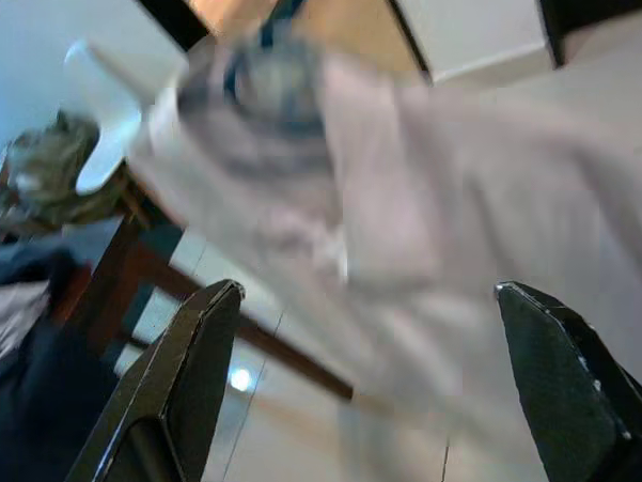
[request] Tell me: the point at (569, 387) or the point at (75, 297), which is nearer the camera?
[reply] the point at (569, 387)
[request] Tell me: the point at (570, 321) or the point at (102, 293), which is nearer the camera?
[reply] the point at (570, 321)
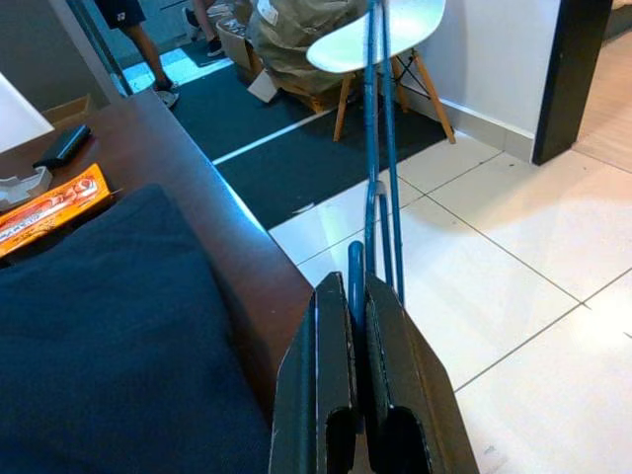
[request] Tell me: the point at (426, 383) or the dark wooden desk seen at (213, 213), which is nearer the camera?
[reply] the point at (426, 383)
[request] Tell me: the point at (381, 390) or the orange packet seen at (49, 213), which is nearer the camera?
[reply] the point at (381, 390)
